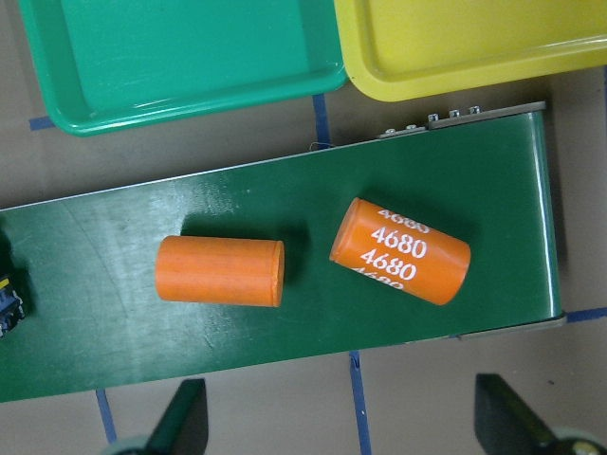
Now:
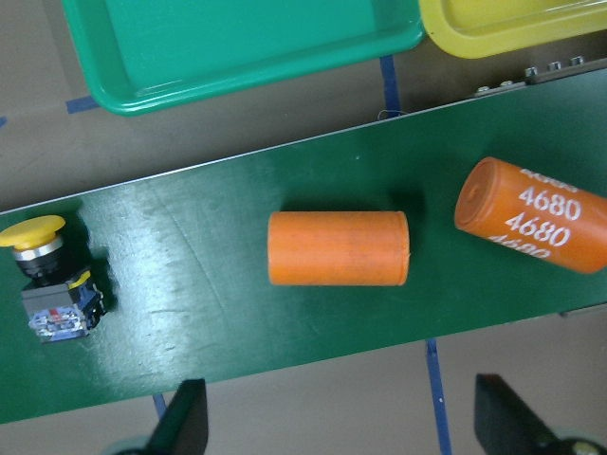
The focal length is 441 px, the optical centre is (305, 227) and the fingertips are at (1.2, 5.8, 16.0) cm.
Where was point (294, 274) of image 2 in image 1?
[177, 292]
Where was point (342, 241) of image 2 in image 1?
[220, 265]
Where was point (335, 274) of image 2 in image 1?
[213, 294]
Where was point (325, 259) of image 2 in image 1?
[204, 280]
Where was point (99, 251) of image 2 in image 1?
[20, 261]
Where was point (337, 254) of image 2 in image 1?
[214, 277]
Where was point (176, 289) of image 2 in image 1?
[87, 300]
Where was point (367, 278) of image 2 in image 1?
[243, 299]
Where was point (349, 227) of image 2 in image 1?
[228, 253]
